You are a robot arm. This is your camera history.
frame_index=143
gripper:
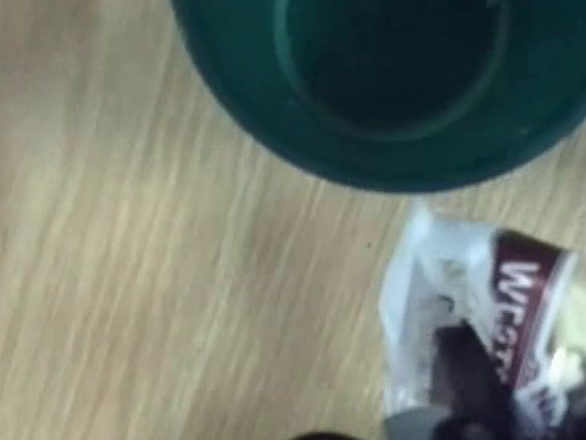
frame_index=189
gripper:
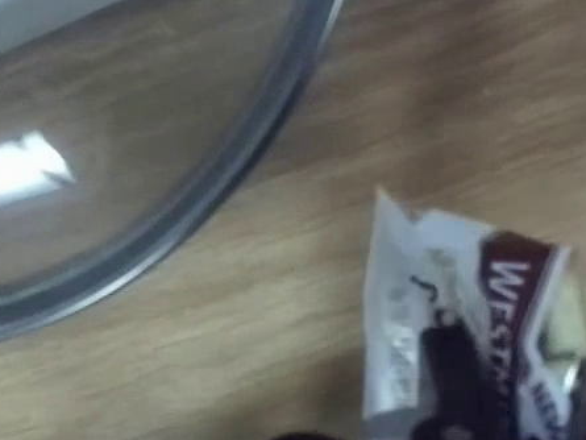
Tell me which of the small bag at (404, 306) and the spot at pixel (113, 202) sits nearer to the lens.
the small bag at (404, 306)
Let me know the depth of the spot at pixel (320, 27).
about 12.9 centimeters
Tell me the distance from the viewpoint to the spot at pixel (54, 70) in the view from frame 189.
about 20.8 centimeters
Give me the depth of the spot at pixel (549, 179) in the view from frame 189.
about 19.7 centimeters
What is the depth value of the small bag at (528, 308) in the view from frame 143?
about 15.0 centimeters
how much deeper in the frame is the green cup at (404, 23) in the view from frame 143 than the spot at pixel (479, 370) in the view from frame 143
about 7.1 centimeters
